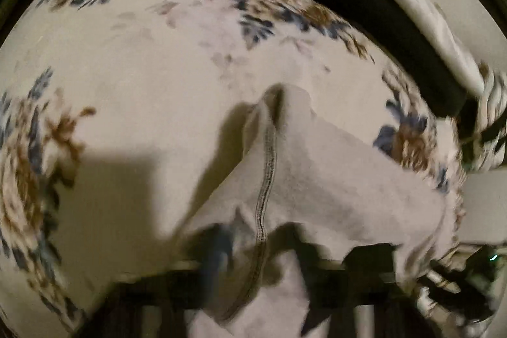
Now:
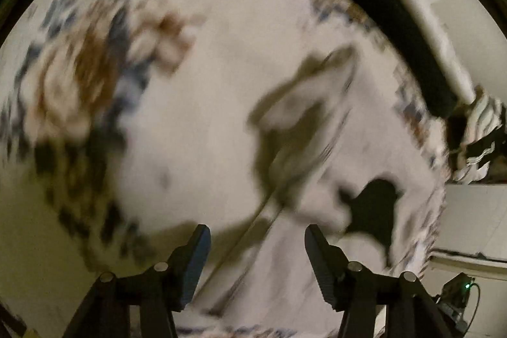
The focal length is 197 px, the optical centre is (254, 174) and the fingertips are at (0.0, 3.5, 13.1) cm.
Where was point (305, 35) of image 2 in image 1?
[232, 70]
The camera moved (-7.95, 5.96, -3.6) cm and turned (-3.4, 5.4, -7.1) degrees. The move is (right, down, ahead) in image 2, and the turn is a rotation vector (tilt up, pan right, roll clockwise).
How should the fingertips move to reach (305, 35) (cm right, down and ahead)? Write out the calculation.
In image 1: (232, 70)
Lens distortion: too large to triangulate
Depth ≈ 17.3 cm
Right of the camera ≈ 5.6 cm
Down from the camera ≈ -15.3 cm
From the fingertips = (right, down, depth) − fingertips = (5.6, -15.3, 17.3) − (0.0, 3.5, 13.1) = (5.6, -18.8, 4.2) cm
Between the fingers? no
